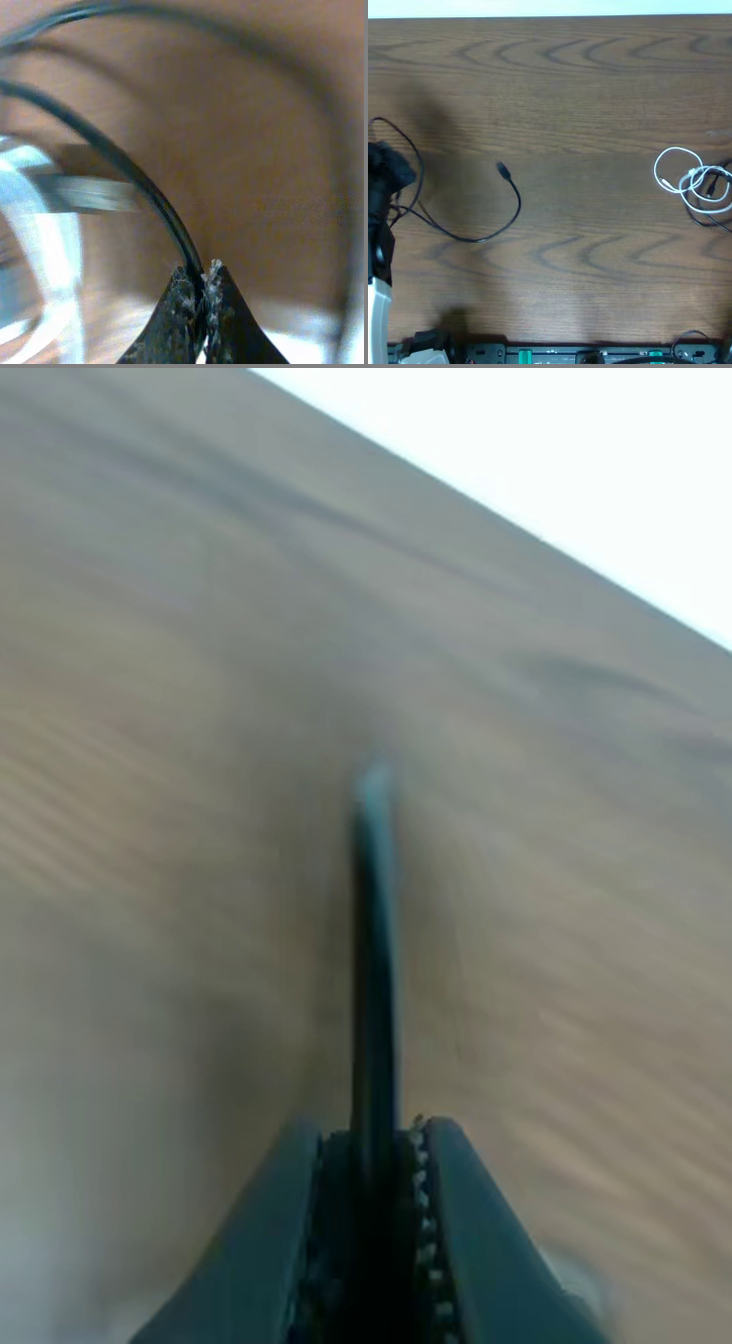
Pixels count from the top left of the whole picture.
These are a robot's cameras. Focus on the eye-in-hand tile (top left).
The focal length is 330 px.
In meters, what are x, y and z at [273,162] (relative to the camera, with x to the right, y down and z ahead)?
(0.028, -0.006, 0.099)

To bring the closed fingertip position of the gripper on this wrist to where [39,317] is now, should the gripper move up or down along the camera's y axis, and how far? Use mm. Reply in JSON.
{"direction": "down", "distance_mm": 20}

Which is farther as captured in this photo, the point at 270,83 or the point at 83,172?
the point at 83,172

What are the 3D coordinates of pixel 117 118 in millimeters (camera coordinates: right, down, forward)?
(-21, -21, 111)

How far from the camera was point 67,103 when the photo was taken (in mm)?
116

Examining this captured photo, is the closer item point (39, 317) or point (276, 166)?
point (276, 166)

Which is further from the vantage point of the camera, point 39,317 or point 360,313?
point 39,317

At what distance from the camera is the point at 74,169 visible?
119 mm

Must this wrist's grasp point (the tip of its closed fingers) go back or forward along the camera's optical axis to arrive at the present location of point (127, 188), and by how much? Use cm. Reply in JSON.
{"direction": "forward", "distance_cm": 1.9}

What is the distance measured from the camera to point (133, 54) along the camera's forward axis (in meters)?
0.11

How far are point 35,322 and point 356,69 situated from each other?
14.8cm

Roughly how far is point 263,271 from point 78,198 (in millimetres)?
69

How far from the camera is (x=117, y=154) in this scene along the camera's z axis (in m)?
0.11

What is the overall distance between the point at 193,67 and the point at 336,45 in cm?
4.2

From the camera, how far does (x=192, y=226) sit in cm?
10.8

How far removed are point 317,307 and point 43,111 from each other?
11.4 centimetres

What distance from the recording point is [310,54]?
0.09 metres

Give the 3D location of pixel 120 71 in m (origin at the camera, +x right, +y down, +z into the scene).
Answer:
(-0.020, -0.037, 0.109)

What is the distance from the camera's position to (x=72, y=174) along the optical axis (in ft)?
0.39

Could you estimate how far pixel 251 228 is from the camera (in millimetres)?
103

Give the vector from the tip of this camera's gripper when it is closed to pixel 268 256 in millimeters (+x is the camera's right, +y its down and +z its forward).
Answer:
(24, -11, 8)

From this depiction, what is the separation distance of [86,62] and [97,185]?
0.139 ft

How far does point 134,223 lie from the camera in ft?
0.38

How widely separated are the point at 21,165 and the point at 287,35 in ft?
0.34

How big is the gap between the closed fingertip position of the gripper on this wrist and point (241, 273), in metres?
0.02
